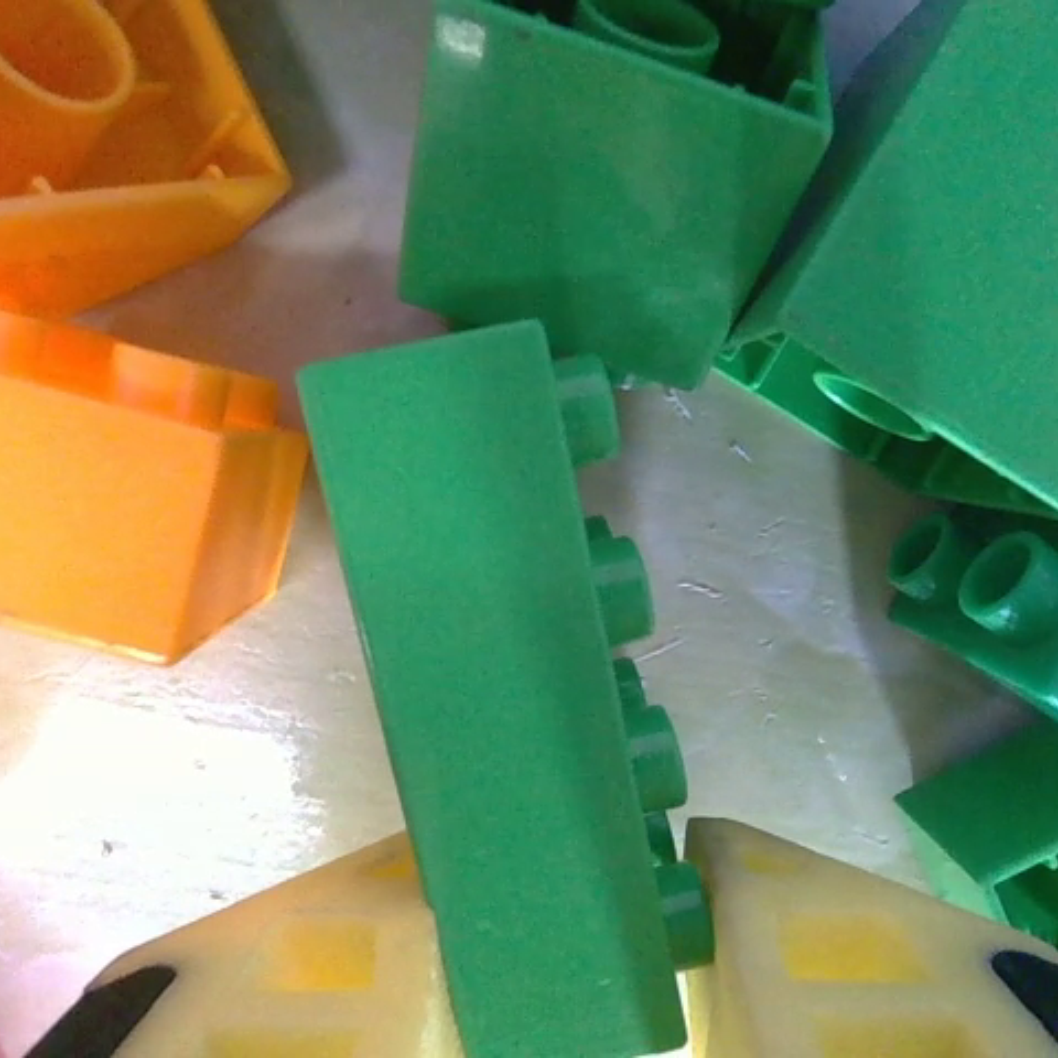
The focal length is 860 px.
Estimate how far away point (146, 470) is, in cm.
6.5
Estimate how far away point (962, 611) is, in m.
0.086
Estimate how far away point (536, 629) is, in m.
0.069
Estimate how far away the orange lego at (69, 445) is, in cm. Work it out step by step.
Physical span ≈ 2.4 cm
Endpoints: (24, 625), (97, 336)
Span in the image = √((97 - 24)² + (625 - 336)²) = 298 px
Depth = focal length · physical span / span in the image = 860 · 2.4 / 298 = 6.9 cm
